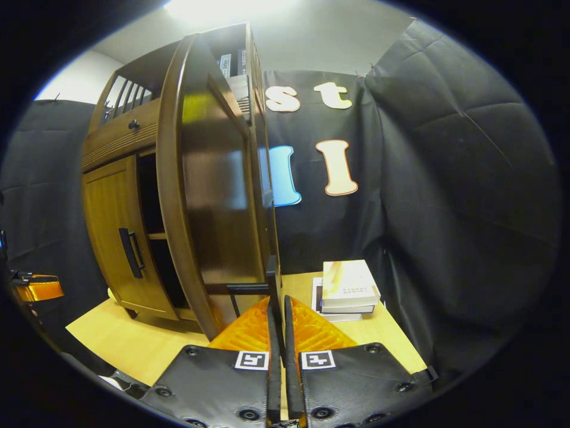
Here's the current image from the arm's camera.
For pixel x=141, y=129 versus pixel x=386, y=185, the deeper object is pixel x=386, y=185.
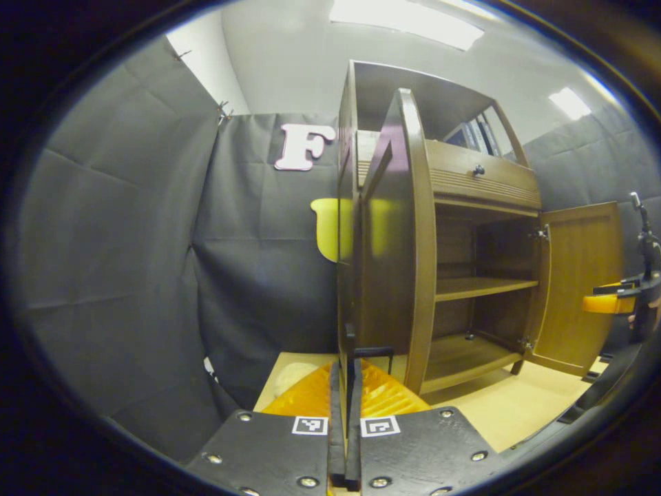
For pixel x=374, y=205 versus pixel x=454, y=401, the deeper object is pixel x=454, y=401.
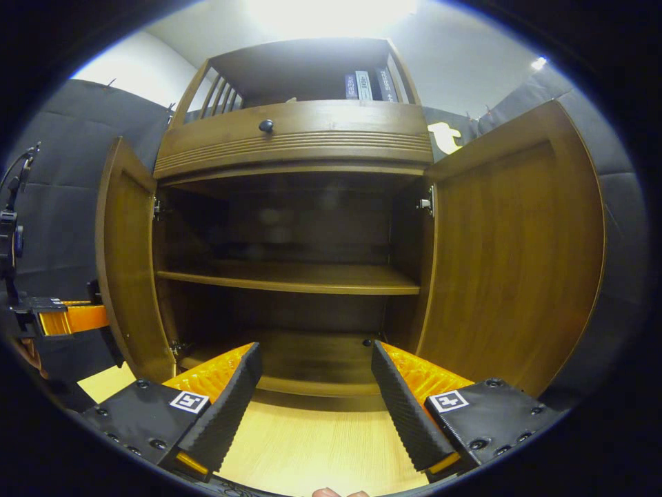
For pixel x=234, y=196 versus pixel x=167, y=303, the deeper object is pixel x=234, y=196.
